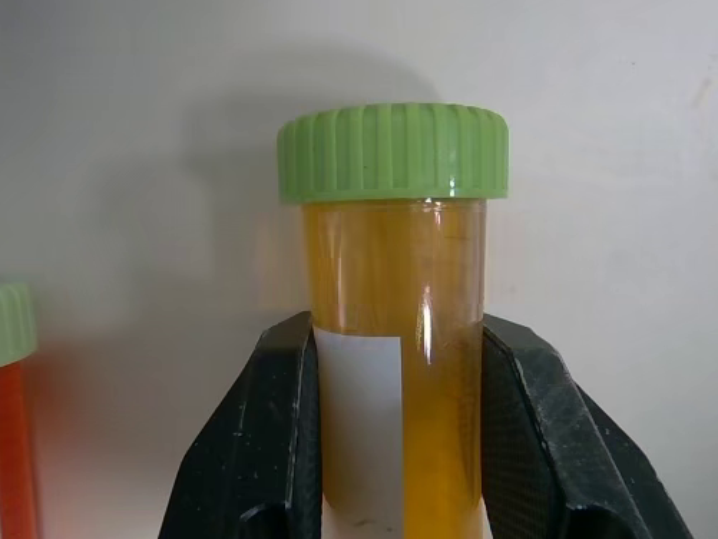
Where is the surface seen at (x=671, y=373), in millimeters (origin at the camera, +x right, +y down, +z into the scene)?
(55, 18, 101)

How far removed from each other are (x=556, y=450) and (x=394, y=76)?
0.215 feet

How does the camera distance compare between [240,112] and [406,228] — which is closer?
[406,228]

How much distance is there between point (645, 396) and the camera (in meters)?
0.10

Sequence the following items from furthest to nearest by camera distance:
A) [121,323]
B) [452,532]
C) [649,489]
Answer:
[121,323]
[452,532]
[649,489]

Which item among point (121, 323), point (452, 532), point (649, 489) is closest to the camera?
point (649, 489)

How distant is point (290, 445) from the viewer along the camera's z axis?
0.06m

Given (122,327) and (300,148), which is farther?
(122,327)

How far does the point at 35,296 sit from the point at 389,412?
70mm

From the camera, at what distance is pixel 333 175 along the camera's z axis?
7.4cm

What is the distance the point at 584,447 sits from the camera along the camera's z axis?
0.06 m

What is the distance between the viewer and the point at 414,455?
78mm

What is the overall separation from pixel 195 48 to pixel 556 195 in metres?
0.07

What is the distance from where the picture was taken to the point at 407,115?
7.2 cm

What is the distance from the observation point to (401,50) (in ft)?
0.32

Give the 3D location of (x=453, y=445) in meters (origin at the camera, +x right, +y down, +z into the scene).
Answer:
(0.013, 0.025, 0.080)

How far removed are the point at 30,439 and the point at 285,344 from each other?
0.201 feet

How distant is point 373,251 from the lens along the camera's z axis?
7.6 centimetres

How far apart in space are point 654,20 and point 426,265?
0.06 m

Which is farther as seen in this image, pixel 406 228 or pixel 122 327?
pixel 122 327

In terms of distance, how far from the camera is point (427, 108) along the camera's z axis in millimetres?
72

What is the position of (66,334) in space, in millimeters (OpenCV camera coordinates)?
(-54, 12, 103)

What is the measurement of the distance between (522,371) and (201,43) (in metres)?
0.07
